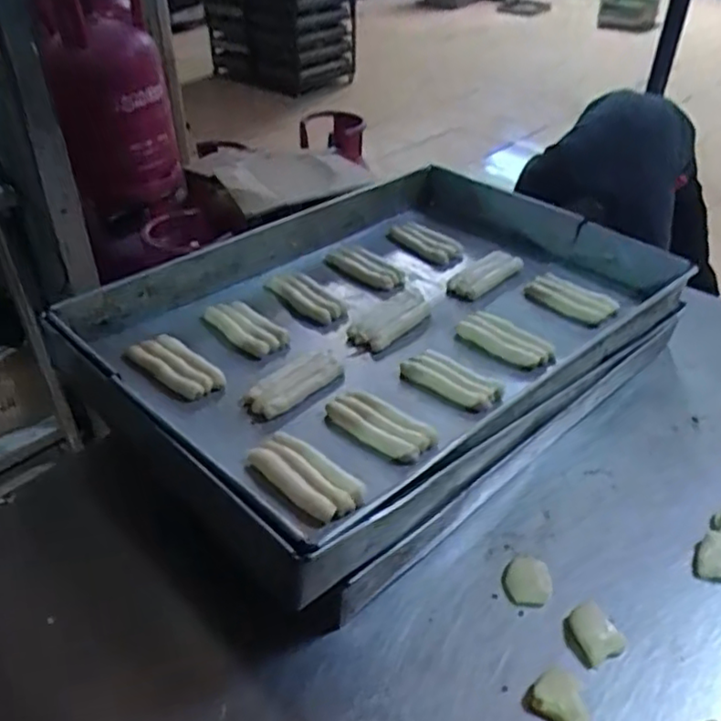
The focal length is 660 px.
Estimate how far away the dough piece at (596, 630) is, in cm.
52.3
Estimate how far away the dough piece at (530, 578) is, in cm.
56.1
